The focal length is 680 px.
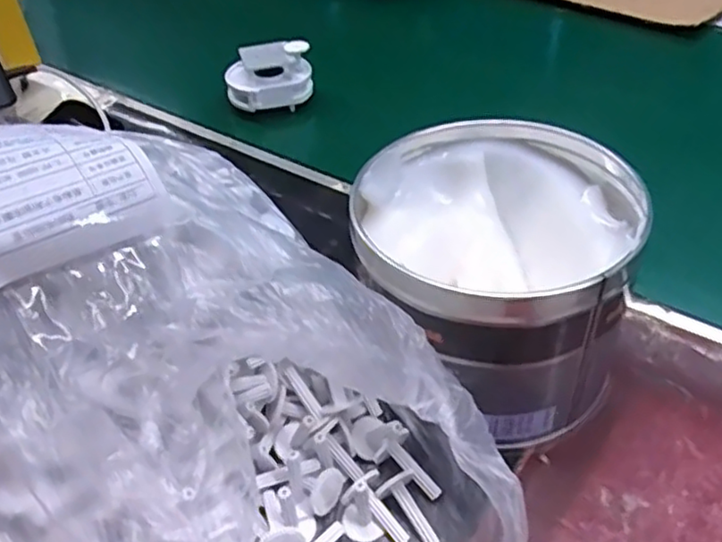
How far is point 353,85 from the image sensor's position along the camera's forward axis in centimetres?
94.6

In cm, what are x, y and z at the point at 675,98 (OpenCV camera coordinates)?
(31.4, -17.2, 68.9)

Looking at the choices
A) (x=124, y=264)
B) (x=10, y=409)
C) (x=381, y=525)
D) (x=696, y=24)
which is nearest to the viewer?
(x=10, y=409)

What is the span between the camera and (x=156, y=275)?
0.261 metres

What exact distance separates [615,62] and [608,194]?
41.9 centimetres

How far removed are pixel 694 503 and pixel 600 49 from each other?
1.706 ft

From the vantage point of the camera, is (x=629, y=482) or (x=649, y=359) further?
(x=649, y=359)

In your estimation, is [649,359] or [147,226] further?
[649,359]

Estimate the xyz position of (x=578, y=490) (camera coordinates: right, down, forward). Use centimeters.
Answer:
(9.6, 9.7, 30.3)

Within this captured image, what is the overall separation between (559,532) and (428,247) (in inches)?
5.43

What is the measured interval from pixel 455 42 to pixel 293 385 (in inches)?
24.31

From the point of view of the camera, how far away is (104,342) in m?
0.250

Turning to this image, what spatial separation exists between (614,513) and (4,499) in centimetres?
24.8

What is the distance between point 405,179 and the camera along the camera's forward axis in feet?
1.140

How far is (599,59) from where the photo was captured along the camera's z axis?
0.702 metres

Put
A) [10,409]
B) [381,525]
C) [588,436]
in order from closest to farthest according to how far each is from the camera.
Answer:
[10,409], [381,525], [588,436]

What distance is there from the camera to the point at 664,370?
0.349 meters

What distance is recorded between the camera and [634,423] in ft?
1.072

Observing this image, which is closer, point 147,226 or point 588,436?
point 147,226

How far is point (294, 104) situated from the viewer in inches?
21.99

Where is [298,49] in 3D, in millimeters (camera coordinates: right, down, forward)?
(-51, -181, 555)

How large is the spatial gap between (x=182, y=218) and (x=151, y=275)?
0.026m

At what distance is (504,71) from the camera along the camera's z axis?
79.2cm
